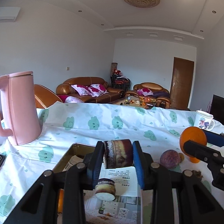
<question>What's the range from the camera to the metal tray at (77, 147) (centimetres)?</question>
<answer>24 cm</answer>
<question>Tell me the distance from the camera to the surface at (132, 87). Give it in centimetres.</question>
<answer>444 cm</answer>
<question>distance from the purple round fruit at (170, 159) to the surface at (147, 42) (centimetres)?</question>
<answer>482 cm</answer>
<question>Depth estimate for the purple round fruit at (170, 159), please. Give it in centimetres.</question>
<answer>21 cm</answer>
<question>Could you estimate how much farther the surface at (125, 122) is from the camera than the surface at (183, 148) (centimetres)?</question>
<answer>31 cm</answer>
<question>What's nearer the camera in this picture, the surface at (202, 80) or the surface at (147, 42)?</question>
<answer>the surface at (202, 80)</answer>
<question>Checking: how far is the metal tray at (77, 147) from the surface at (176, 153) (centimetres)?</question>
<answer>23 cm</answer>
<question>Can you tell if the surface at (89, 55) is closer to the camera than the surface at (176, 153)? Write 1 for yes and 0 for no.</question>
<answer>0</answer>
